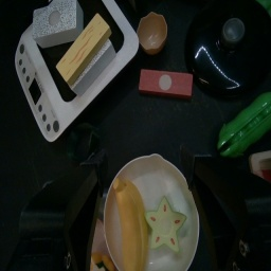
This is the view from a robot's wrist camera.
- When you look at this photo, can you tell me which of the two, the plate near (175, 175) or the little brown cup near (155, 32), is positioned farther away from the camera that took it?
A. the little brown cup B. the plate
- A.
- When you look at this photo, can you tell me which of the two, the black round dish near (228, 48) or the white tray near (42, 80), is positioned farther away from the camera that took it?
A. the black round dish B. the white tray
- B.
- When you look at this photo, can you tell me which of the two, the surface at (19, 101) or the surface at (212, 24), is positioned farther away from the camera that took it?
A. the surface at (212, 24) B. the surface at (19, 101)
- B.
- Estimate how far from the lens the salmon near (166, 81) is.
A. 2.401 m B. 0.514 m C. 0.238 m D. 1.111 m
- C.
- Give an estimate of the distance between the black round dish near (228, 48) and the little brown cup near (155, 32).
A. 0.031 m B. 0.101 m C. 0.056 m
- B.
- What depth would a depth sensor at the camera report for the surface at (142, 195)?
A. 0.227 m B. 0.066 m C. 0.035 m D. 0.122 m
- A.
